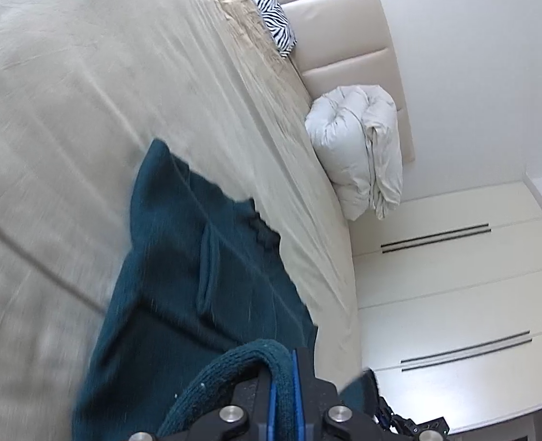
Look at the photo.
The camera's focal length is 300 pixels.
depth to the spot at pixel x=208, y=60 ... 49.1 centimetres
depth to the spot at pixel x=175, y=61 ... 37.5 centimetres
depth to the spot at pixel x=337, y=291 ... 103.3 centimetres
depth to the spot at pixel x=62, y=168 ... 17.4 centimetres
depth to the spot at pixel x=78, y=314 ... 16.1 centimetres
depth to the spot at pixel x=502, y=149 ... 208.8 centimetres
